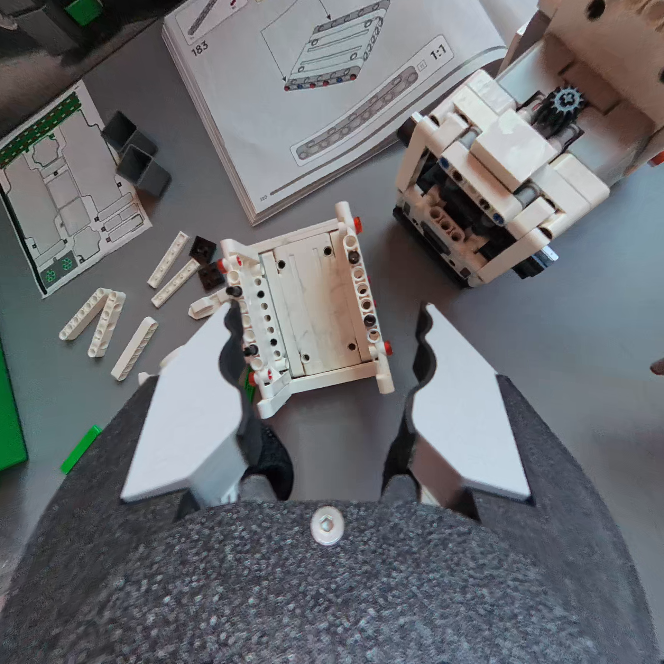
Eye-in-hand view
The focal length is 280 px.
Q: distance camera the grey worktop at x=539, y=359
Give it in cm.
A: 17.1
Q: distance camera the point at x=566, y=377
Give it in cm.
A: 16.8
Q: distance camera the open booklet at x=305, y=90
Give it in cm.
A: 19.4
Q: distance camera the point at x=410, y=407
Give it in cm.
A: 7.8
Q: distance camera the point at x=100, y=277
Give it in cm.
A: 22.7
